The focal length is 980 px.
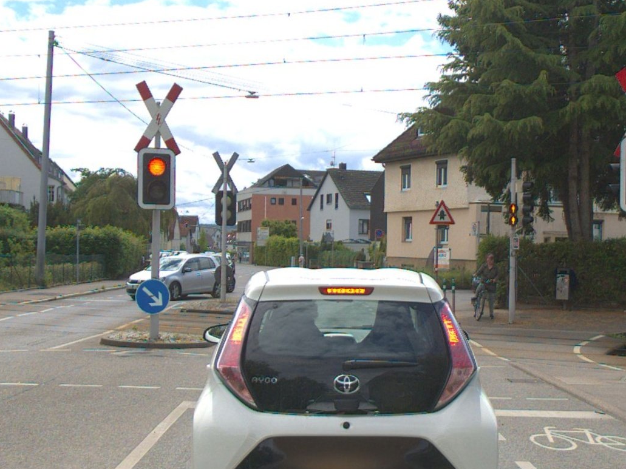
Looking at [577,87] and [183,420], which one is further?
[577,87]

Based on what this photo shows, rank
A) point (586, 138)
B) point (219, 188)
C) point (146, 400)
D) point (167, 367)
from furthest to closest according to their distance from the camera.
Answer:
1. point (219, 188)
2. point (586, 138)
3. point (167, 367)
4. point (146, 400)

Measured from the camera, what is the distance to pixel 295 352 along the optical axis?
16.6ft

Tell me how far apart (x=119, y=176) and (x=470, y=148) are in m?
48.6

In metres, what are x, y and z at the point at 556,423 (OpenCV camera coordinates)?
(2.41, 1.79, 9.60)

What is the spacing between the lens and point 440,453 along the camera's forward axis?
4.83 meters

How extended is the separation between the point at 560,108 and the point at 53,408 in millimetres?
21328

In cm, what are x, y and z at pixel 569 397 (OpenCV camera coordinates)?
(308, 187, 1166)

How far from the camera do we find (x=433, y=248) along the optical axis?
53499mm

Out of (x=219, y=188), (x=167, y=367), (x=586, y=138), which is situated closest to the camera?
(x=167, y=367)

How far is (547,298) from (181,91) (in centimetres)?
1580

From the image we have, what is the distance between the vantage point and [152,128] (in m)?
17.2

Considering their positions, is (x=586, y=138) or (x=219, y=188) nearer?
(x=586, y=138)

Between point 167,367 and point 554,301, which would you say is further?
point 554,301

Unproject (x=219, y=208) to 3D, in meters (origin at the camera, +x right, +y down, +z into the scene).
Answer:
(-2.84, -0.76, 30.03)

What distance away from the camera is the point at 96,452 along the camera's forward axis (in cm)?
780

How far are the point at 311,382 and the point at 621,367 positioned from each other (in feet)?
41.5

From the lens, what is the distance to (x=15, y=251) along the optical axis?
4432 centimetres

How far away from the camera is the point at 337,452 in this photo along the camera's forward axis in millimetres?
5044

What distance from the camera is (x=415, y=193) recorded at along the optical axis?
55.3m

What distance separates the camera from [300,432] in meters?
4.86

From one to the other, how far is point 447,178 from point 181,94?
3592cm

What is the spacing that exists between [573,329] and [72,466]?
1802 cm
